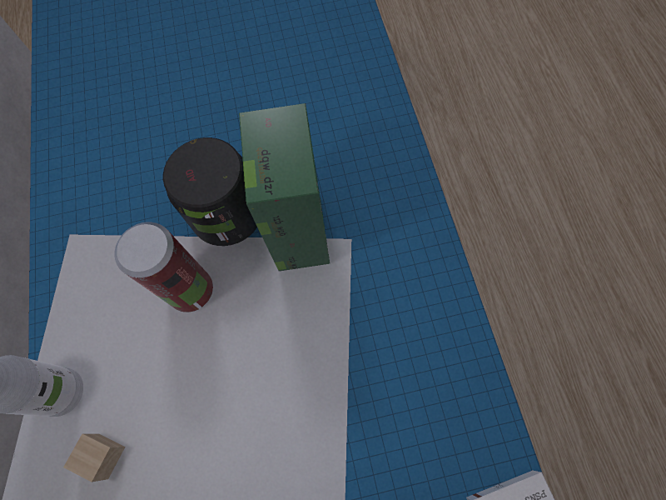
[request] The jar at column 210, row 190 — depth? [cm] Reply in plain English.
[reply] The distance between the lens and the jar at column 210, row 190 is 47.7 cm.
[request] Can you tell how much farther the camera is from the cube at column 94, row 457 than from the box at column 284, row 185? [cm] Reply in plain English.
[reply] From the camera, the cube at column 94, row 457 is more distant than the box at column 284, row 185 by 6.3 cm.
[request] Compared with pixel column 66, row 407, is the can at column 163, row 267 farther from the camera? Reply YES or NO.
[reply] NO
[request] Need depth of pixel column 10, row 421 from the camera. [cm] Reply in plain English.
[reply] Pixel column 10, row 421 is at a depth of 97.1 cm.
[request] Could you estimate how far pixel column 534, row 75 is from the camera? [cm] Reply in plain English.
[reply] In camera coordinates, pixel column 534, row 75 has a depth of 144.0 cm.
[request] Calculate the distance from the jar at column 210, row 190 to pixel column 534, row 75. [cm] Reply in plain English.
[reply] The 3D distance between the jar at column 210, row 190 and pixel column 534, row 75 comes to 129.4 cm.
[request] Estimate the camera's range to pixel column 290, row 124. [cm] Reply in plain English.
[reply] Pixel column 290, row 124 sits 41.6 cm from the camera.
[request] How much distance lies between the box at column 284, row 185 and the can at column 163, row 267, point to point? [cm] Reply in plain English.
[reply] The actual distance between the box at column 284, row 185 and the can at column 163, row 267 is close to 13.0 cm.
